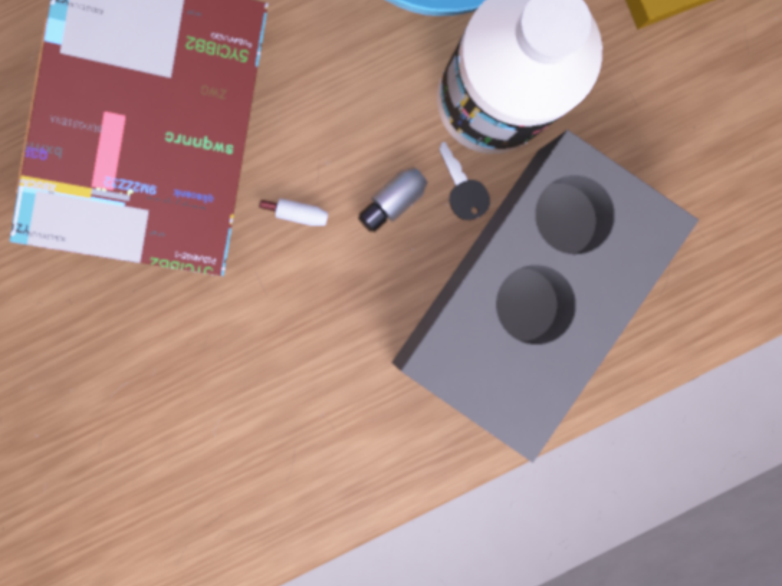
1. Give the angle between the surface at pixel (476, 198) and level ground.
Approx. 1°.
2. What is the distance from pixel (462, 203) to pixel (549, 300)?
Approx. 76 mm.
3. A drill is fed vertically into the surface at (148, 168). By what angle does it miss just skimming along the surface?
Approx. 74°.
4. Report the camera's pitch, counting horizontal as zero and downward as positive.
Approx. 85°.
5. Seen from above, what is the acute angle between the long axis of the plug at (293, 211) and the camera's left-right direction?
Approx. 13°.
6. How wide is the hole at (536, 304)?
Approx. 42 mm.
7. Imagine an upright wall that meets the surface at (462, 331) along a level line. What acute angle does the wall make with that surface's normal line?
Approx. 0°.
